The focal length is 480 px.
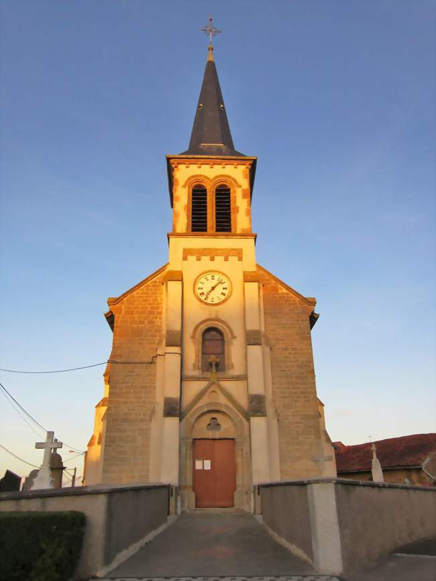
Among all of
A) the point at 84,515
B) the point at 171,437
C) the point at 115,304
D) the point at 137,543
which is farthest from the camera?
the point at 115,304

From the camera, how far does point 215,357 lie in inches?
671

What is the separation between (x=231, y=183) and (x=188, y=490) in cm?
1233

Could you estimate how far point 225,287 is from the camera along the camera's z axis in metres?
18.3

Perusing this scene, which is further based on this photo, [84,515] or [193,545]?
[193,545]

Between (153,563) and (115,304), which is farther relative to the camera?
(115,304)

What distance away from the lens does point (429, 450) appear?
2392 cm

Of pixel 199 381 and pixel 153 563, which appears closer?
pixel 153 563

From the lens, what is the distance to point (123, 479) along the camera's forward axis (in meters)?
15.1

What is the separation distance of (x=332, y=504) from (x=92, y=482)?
9993 millimetres

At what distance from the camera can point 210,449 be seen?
51.4ft

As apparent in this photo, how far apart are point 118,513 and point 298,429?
8651 mm

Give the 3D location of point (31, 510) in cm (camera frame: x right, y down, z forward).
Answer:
(-308, 363, 792)

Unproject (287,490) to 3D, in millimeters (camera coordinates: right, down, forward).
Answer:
(1413, 4063, 9750)

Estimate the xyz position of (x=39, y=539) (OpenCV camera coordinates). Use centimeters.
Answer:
(-258, 360, 694)

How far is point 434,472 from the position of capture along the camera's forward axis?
22547 millimetres

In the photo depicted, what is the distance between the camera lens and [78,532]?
755cm

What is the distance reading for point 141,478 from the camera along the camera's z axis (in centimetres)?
1514

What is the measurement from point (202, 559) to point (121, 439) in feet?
23.9

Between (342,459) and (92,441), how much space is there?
1880cm

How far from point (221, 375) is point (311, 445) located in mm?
3770

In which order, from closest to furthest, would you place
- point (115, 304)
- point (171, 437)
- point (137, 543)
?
point (137, 543)
point (171, 437)
point (115, 304)

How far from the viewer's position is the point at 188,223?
776 inches
